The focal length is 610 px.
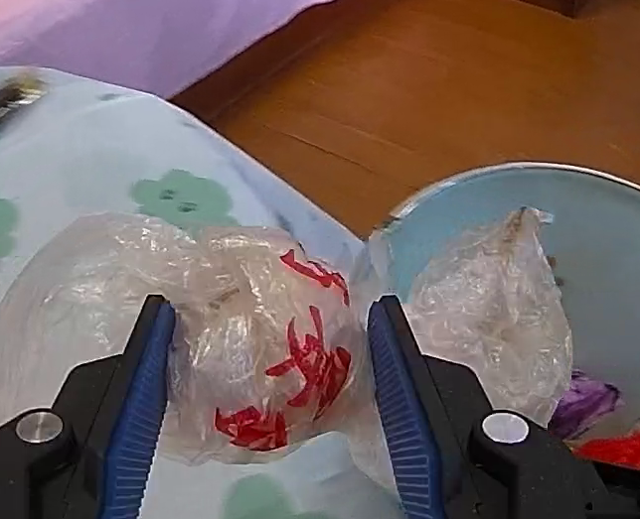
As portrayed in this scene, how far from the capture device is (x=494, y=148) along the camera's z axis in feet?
4.24

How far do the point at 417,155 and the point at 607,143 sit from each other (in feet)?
1.51

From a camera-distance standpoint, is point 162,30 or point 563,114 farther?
point 563,114

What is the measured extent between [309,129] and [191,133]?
1022mm

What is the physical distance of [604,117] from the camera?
4.437 feet

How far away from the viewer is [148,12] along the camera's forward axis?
41.74 inches

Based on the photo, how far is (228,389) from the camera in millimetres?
111

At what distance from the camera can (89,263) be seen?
143 mm

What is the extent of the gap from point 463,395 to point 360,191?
3.745 feet

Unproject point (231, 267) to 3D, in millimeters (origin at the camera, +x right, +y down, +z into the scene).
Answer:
(-18, 2, 124)

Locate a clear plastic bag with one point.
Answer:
[270, 354]

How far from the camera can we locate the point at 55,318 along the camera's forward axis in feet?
0.45

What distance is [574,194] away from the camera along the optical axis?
343 mm

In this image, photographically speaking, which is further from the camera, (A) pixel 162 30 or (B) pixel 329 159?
(B) pixel 329 159

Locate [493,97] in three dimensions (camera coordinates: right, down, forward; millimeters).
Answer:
(428, -382, 1417)

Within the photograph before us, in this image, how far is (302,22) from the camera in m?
1.47

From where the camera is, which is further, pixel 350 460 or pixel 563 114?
pixel 563 114

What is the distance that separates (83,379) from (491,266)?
0.306 feet
